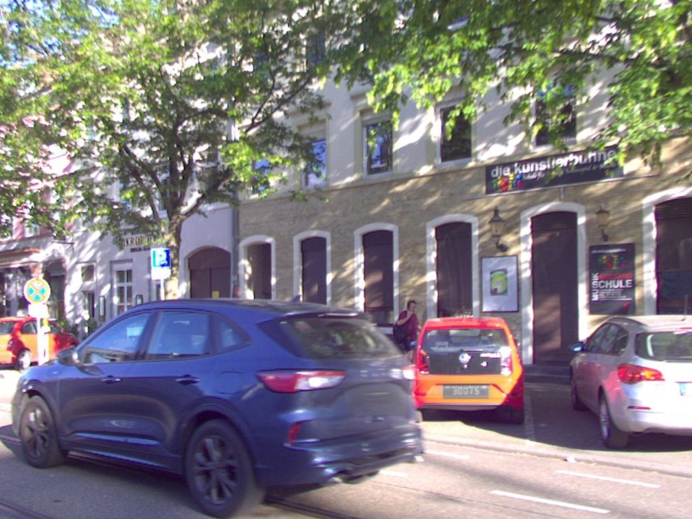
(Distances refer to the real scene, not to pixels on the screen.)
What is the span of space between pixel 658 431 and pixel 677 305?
709 centimetres

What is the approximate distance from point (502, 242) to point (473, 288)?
122 cm

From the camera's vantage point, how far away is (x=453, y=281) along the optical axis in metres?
16.5

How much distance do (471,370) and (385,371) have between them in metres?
0.94

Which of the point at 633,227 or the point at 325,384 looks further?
the point at 633,227

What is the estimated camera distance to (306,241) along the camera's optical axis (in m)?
19.3

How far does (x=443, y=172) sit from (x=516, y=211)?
2.06 metres

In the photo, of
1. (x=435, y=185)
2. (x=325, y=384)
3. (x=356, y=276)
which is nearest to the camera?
(x=325, y=384)

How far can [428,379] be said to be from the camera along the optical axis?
14.8ft

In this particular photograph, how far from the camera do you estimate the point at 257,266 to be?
21.3 meters

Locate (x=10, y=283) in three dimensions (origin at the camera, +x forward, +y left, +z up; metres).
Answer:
(30.17, 15.19, -1.07)

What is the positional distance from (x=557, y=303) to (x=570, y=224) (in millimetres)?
1666

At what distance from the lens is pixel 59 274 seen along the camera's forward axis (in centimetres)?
2742

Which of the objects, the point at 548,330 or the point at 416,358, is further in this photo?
the point at 548,330

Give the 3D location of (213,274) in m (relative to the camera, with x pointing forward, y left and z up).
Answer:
(21.84, 4.26, -0.47)

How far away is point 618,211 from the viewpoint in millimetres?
14176

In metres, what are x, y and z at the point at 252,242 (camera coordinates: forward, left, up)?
(20.58, 2.83, 0.48)

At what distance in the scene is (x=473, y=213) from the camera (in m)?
16.1

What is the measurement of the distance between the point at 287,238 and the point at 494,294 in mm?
6582

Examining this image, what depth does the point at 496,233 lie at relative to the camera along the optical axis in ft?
50.3

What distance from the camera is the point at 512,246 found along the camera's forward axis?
611 inches

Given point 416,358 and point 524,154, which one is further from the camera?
point 524,154

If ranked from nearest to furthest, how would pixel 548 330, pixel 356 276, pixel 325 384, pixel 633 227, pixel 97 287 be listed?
1. pixel 325 384
2. pixel 633 227
3. pixel 548 330
4. pixel 356 276
5. pixel 97 287
